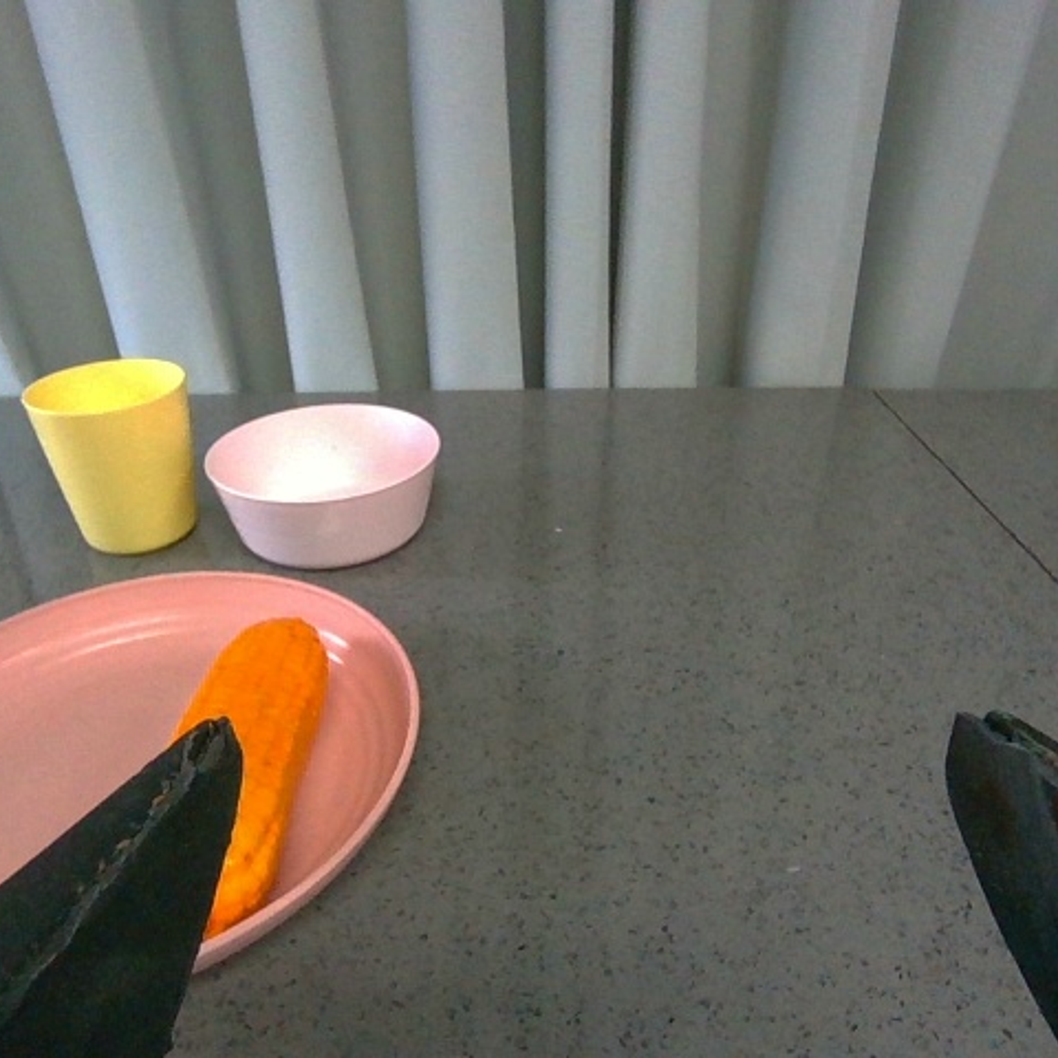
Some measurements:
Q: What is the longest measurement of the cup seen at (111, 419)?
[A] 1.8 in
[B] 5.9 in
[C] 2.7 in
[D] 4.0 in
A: D
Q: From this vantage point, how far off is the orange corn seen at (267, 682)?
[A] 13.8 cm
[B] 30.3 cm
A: B
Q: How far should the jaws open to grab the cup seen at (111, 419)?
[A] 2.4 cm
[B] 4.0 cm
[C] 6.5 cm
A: C
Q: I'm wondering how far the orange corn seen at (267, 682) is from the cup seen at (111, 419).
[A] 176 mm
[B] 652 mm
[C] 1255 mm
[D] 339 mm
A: A
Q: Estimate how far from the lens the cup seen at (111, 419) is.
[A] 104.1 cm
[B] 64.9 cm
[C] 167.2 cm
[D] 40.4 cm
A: D
